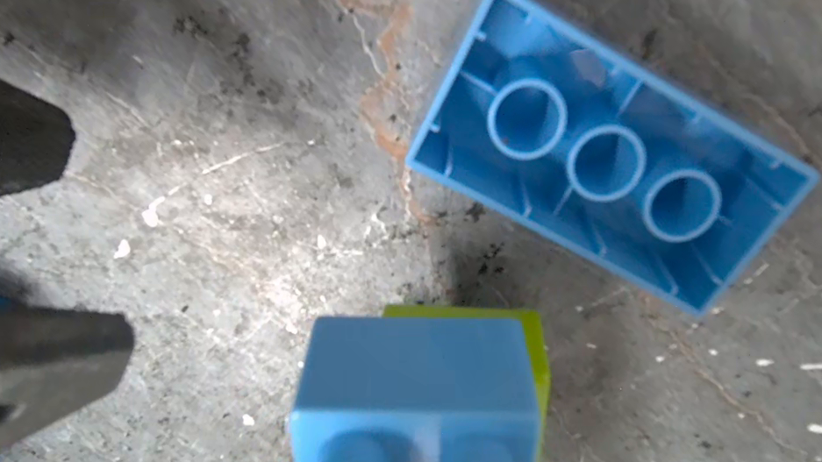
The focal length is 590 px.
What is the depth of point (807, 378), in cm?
14.7
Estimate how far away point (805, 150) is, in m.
0.12
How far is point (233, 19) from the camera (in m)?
0.12
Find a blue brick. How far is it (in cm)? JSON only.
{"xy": [417, 417], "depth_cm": 8.0}
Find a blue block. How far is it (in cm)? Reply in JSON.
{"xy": [557, 132], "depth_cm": 10.0}
